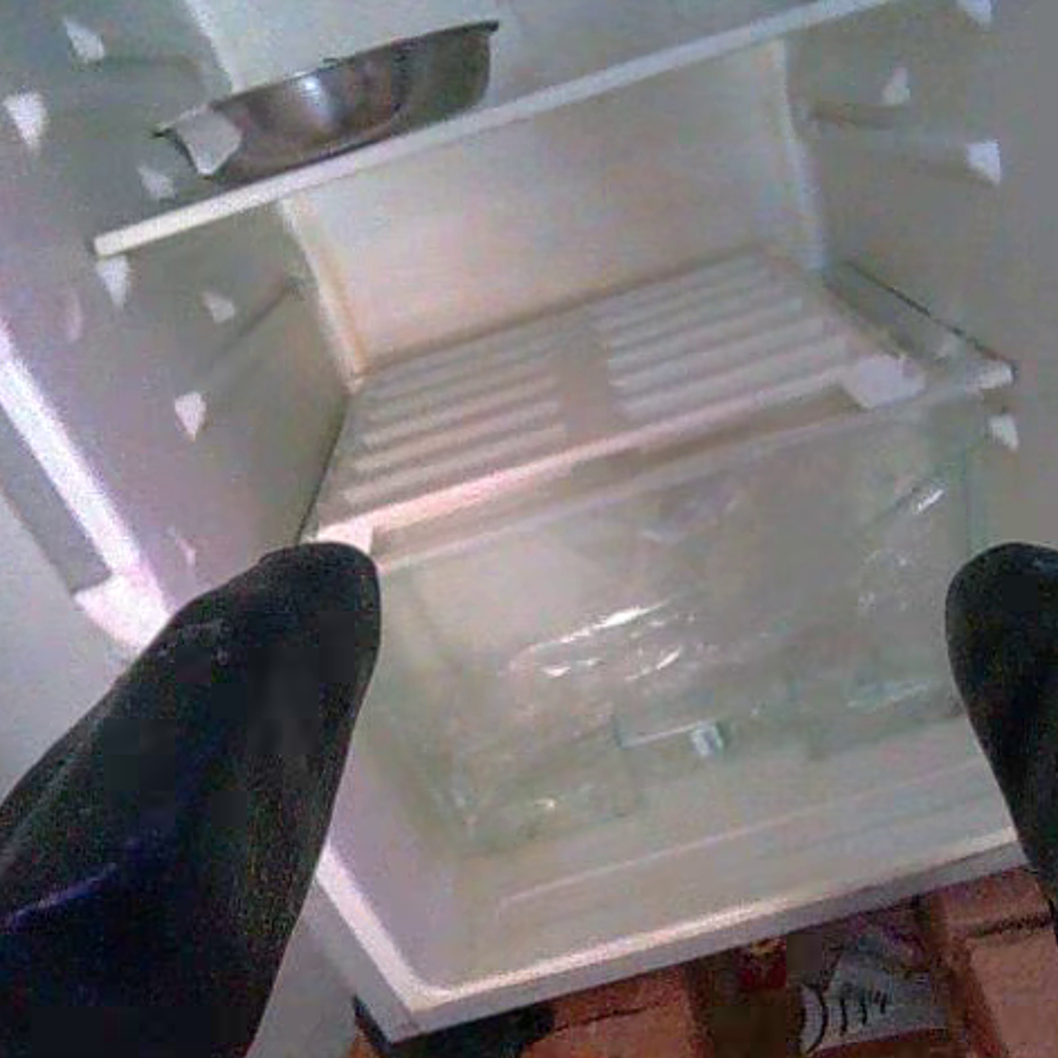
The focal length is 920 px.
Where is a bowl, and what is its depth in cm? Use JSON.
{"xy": [335, 88], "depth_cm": 35.9}
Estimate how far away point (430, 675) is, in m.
0.551
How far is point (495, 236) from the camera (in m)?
0.629
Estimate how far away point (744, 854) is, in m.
0.521
